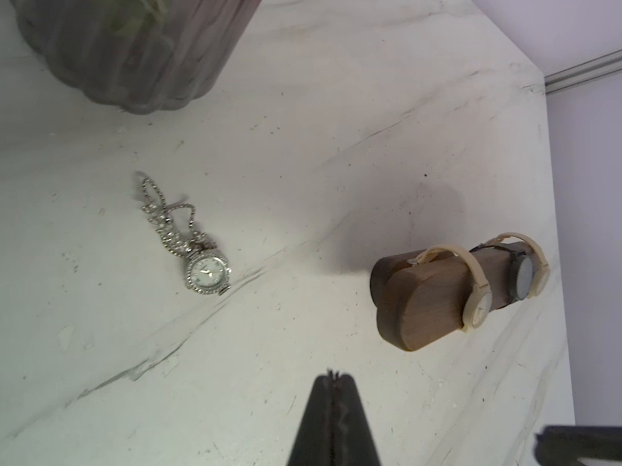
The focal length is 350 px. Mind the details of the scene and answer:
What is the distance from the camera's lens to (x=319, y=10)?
11.96 inches

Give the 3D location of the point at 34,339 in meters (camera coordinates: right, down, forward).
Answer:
(-0.132, 0.047, 0.184)

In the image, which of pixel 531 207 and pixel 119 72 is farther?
pixel 531 207

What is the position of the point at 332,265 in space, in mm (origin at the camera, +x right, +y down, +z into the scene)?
(19, 25, 298)

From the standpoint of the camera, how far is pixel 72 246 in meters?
0.19

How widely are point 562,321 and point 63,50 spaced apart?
2.512 ft

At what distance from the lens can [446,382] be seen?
1.269 feet

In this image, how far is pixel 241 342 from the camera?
0.810ft

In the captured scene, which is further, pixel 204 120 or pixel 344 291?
pixel 344 291

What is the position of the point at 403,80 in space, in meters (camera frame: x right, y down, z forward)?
(0.106, -0.163, 0.375)

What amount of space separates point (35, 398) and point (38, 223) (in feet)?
0.26

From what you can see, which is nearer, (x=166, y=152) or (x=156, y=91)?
(x=156, y=91)

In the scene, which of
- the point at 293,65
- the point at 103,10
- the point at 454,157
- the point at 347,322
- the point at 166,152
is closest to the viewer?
the point at 103,10

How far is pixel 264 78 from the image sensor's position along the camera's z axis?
0.27m

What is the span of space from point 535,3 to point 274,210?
57.0 centimetres

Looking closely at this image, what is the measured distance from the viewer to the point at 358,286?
314 mm

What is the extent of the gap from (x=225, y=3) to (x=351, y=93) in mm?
207

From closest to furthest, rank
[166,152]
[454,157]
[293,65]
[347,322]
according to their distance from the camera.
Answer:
[166,152]
[293,65]
[347,322]
[454,157]

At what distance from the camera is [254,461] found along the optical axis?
0.25m

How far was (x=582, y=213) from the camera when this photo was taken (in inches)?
26.53

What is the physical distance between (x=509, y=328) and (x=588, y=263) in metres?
0.33

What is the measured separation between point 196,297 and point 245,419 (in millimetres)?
84

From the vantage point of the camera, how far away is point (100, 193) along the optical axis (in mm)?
201
